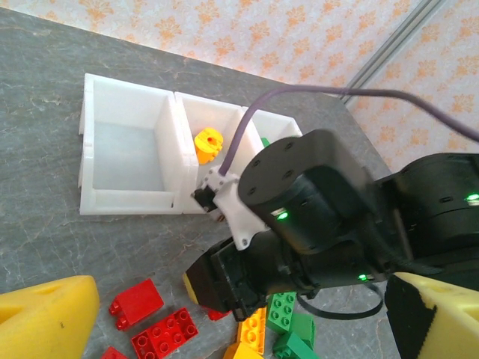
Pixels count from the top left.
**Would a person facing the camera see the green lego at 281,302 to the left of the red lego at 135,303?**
Yes

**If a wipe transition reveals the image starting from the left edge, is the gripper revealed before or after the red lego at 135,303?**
After

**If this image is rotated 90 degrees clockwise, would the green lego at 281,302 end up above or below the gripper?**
Below

